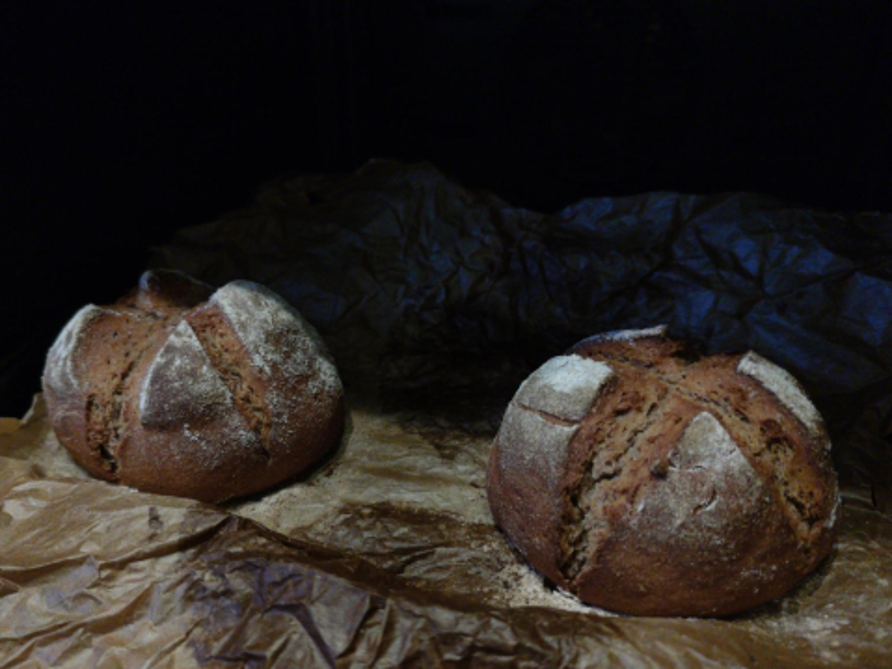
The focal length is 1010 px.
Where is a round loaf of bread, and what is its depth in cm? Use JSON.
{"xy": [665, 477], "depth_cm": 46.5}
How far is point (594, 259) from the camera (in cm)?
67.9
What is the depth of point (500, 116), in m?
0.666
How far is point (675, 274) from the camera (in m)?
0.659
